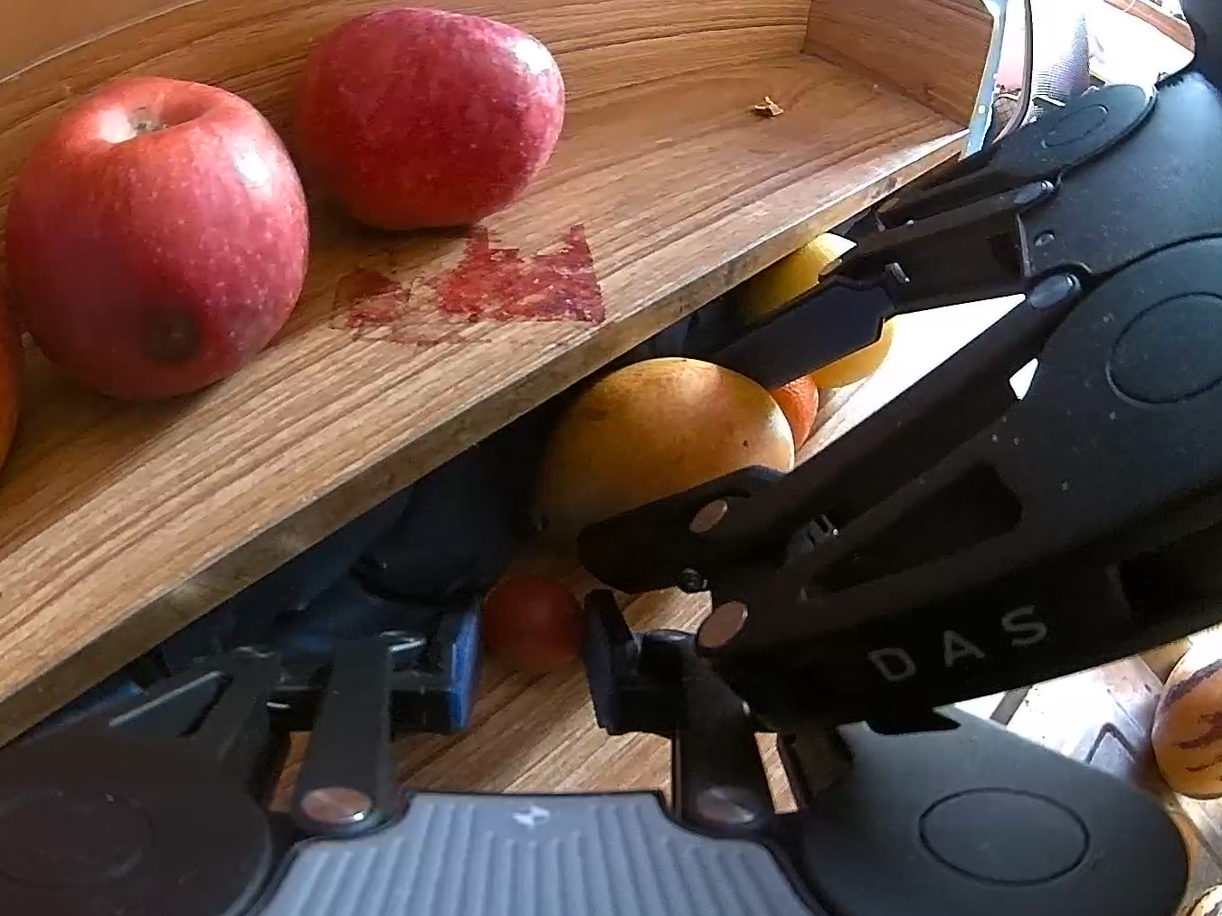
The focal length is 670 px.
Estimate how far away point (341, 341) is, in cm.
14.0
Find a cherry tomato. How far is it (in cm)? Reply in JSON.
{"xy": [529, 614], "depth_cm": 15.5}
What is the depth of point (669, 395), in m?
0.15
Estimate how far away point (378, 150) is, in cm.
13.7
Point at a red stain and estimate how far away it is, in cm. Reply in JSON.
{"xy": [494, 284], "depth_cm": 15.4}
